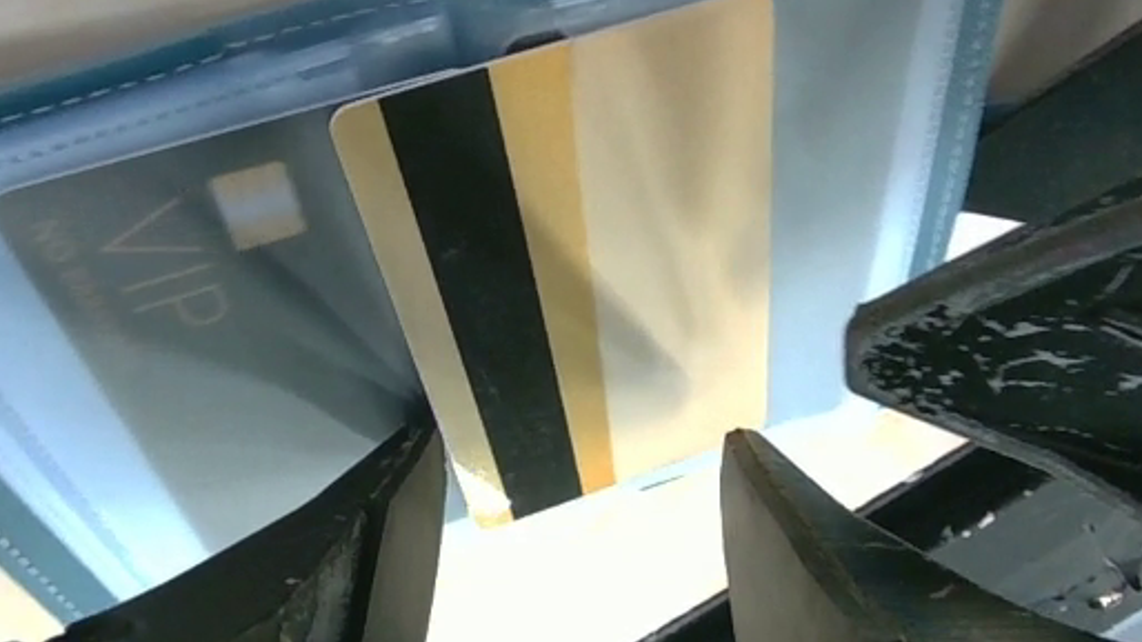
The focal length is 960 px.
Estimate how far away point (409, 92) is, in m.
0.11
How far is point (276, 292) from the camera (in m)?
0.12
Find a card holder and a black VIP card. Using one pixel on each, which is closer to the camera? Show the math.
Card holder: at (45, 509), depth ~ 13.4 cm
Black VIP card: at (189, 247), depth ~ 11.3 cm
Depths: 11.3 < 13.4
Closer to the camera: black VIP card
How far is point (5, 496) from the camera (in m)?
0.13
